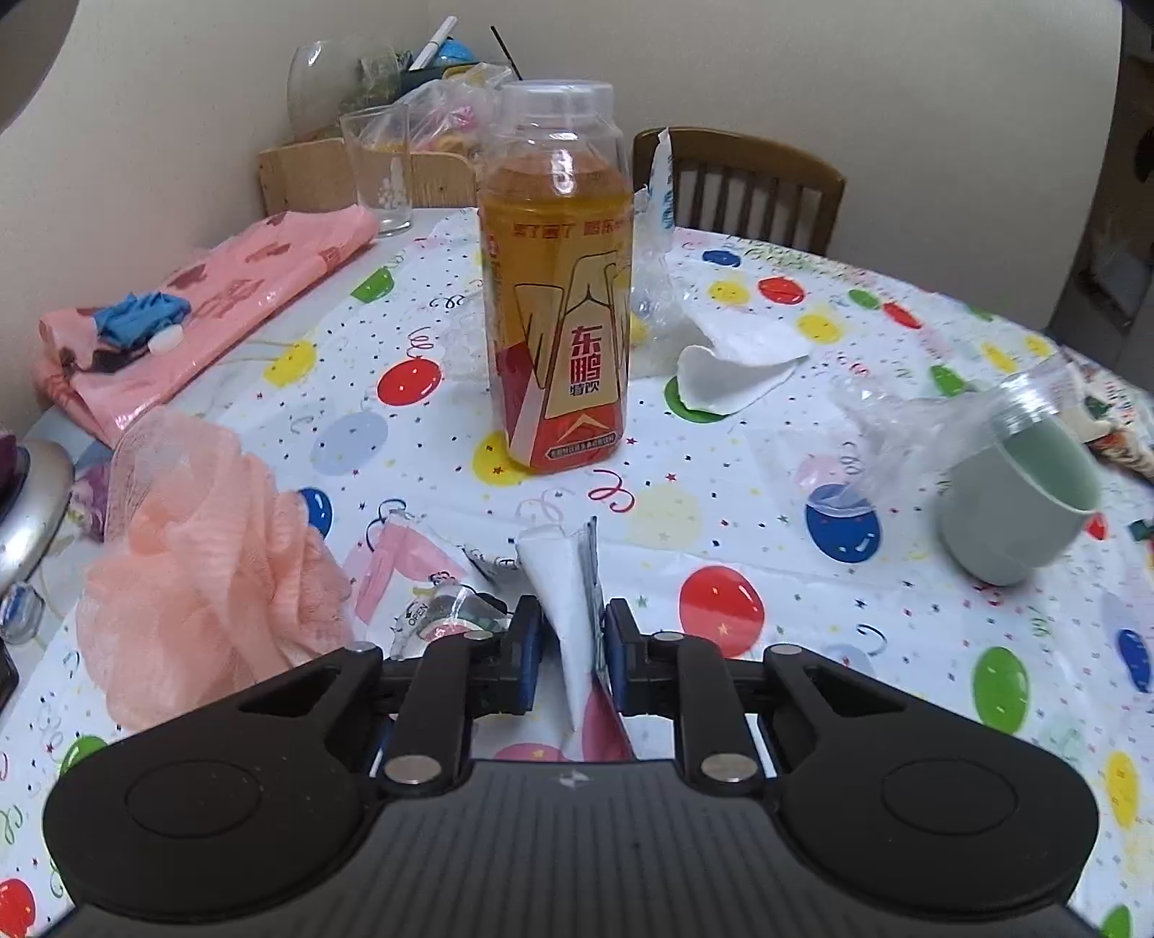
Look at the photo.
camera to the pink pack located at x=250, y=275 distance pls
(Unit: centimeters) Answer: The camera is 44 cm from the pink pack located at x=250, y=275.
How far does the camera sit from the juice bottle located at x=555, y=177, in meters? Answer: About 0.18 m from the camera.
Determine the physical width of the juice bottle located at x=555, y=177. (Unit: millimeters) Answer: Close to 62 mm.
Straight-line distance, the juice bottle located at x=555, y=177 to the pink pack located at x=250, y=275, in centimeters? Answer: About 42 cm apart.
